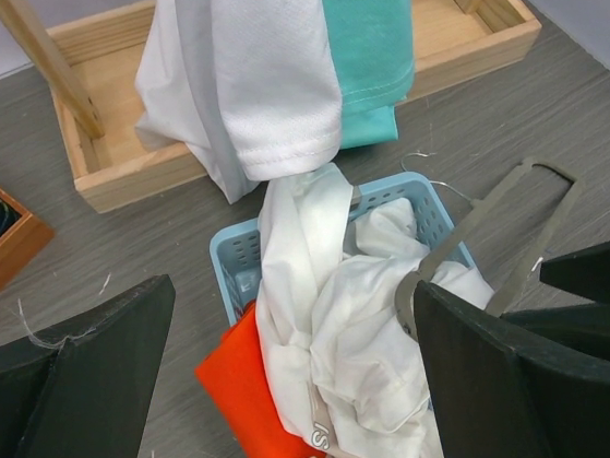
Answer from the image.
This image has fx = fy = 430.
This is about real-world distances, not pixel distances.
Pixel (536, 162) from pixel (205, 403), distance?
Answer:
roughly 451 mm
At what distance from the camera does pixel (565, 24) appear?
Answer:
roughly 611 mm
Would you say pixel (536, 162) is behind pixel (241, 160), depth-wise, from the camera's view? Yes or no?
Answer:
yes
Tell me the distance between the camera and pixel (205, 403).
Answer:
roughly 392 mm
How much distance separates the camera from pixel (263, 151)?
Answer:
roughly 207 mm
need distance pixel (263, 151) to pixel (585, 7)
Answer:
roughly 644 mm
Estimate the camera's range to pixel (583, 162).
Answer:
roughly 509 mm
